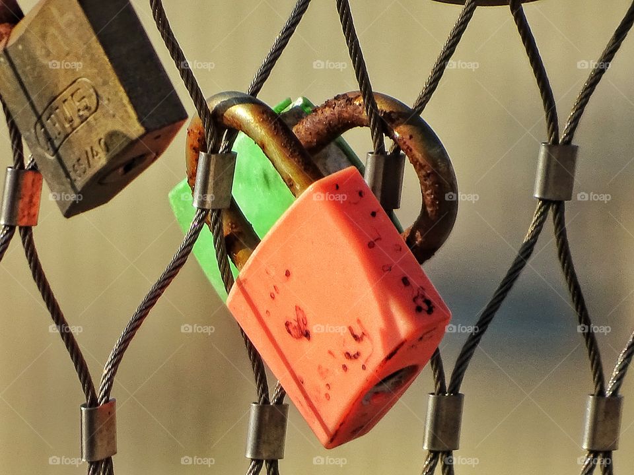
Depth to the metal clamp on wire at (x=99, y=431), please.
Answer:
20 centimeters.
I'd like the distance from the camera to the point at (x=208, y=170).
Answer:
19 centimeters.
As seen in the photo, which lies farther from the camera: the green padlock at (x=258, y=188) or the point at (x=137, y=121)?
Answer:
The green padlock at (x=258, y=188).
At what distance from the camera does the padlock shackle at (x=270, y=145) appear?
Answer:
19 centimeters.
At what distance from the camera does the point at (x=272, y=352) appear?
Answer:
18 centimeters.
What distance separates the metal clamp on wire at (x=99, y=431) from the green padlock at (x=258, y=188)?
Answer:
6 centimeters.
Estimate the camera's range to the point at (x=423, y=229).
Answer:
19 centimeters.
